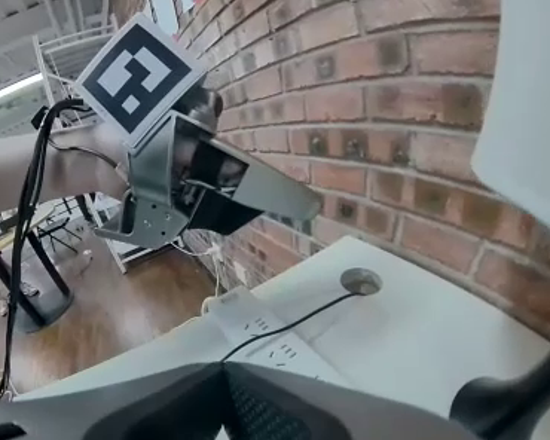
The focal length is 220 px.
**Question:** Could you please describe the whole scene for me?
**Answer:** A robotic gripper with a black and white square marker on it is seen above a white tabletop, next to a brick wall. A white power strip lies on the table, and a black cable runs from a round hole in the tabletop. In the background there are a wooden-looking floor and some metal shelving.

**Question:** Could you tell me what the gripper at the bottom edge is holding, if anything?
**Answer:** Nothing that can be clearly seen

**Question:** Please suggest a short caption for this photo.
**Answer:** Robot gripper beside a brick wall

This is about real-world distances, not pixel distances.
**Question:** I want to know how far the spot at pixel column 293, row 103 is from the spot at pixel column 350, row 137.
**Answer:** 13.7 centimeters.

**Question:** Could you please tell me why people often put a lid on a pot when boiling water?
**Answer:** A lid keeps the heat in, so the water boils faster.

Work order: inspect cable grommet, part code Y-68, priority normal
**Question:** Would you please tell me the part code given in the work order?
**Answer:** The part code is Y-68.

